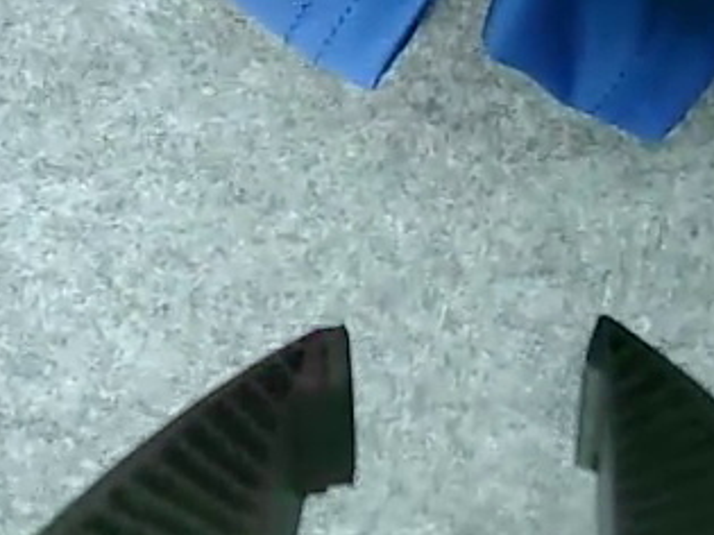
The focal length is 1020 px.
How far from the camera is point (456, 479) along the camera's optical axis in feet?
0.77

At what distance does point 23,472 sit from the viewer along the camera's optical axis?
254mm

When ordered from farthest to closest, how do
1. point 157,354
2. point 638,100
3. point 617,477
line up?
point 157,354 → point 638,100 → point 617,477

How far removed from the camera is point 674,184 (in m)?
0.21

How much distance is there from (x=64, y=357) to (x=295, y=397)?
0.14 metres

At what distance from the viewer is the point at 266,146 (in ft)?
0.72

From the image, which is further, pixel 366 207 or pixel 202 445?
pixel 366 207

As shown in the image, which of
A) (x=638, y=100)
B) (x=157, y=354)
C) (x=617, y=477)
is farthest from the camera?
(x=157, y=354)

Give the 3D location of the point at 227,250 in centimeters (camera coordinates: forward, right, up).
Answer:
(22.9, -2.9, 0.4)

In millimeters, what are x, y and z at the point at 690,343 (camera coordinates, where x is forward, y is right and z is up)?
(216, 71, -16)

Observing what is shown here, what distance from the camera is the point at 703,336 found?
0.21 meters

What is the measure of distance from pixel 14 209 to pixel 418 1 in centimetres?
11.1

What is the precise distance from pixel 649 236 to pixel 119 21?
12.1 cm

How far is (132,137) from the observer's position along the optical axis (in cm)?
22.4

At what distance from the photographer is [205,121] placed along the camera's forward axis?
220mm

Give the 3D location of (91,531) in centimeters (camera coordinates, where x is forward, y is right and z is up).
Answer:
(9.6, -2.4, -2.4)

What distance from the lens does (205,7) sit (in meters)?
0.21

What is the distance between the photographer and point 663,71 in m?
0.18

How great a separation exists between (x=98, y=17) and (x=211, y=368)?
0.08 metres

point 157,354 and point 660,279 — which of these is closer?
point 660,279

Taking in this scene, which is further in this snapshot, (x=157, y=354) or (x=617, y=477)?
(x=157, y=354)

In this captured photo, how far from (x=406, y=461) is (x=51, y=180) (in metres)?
0.10

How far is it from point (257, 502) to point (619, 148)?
0.13m
